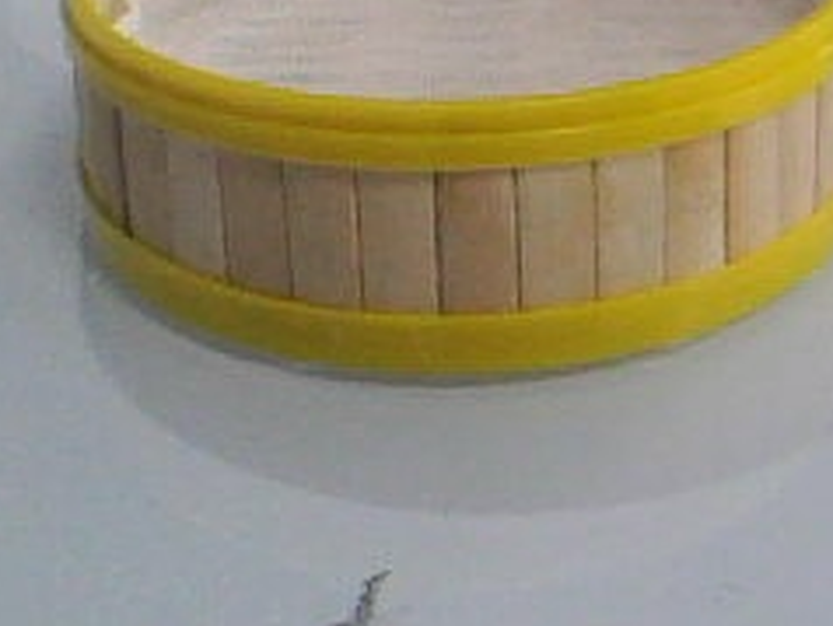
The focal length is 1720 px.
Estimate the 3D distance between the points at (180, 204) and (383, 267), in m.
0.054
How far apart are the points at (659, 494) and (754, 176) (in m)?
0.082
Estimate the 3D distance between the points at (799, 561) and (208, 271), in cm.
15.4
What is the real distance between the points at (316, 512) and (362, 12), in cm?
20.0
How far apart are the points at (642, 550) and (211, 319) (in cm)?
12.3
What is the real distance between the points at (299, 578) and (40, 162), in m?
0.206
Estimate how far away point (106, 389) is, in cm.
40.5
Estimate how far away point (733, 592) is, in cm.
34.1
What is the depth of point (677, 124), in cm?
39.2
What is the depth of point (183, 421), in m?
0.393
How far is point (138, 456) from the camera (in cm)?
38.2
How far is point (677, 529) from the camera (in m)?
0.359
